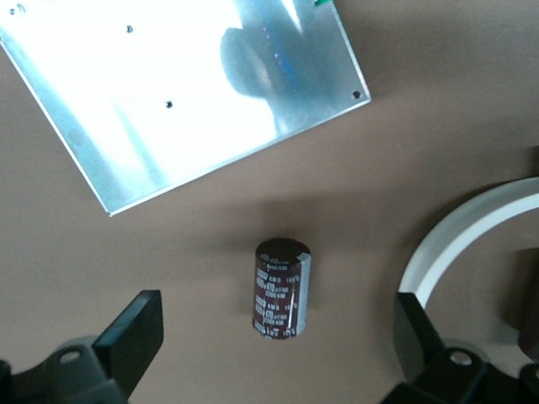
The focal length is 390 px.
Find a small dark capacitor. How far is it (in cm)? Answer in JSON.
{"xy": [280, 288], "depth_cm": 20.1}
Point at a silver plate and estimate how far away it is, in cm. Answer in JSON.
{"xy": [178, 54], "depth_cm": 16.0}
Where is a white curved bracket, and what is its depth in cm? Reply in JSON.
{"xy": [482, 214], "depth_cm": 19.8}
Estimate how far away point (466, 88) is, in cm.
20.2
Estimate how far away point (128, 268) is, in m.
0.229
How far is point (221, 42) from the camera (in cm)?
15.8
